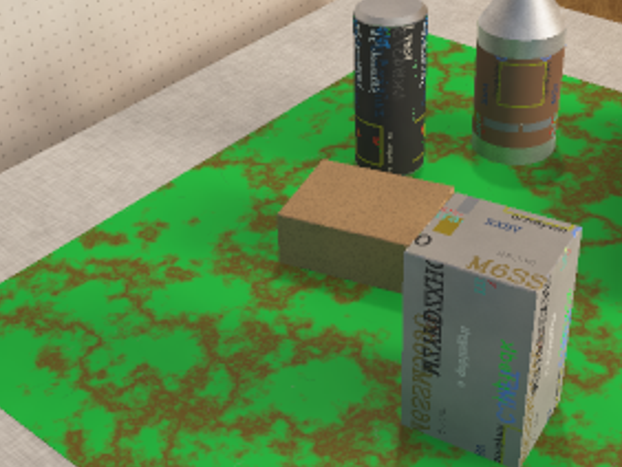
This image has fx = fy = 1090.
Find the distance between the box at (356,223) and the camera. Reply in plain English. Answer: 72.5 cm from the camera.
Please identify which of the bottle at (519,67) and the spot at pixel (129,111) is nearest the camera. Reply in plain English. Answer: Pretty sure it's the bottle at (519,67).
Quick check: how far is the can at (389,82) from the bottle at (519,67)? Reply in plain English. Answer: The distance is about 9.7 cm.
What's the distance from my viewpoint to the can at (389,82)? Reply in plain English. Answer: The camera is 79.0 cm from the can at (389,82).
